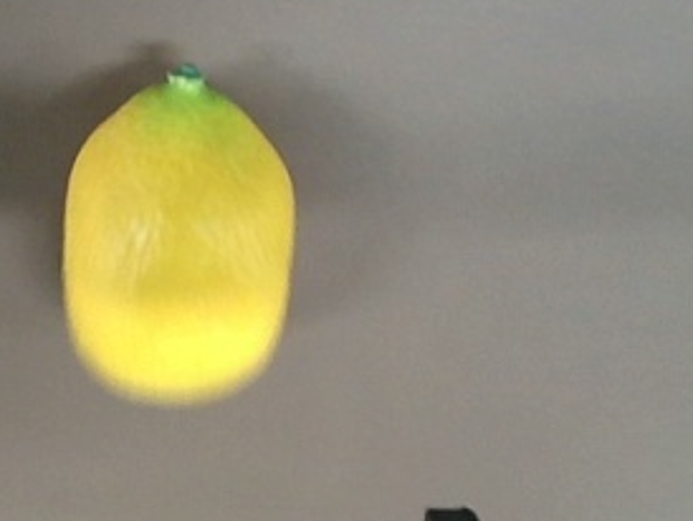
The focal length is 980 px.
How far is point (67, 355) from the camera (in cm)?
32.7
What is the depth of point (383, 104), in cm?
28.8
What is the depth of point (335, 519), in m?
0.361
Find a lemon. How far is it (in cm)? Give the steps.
Position in the image: (175, 236)
Edge pixels: (61, 236), (294, 236)
Size in the image = 294 − 61 = 233 px
True size ≈ 5.9 cm
Distance = focal length × true size ÷ size in the image = 980 × 5.9 ÷ 233 = 24.8 cm
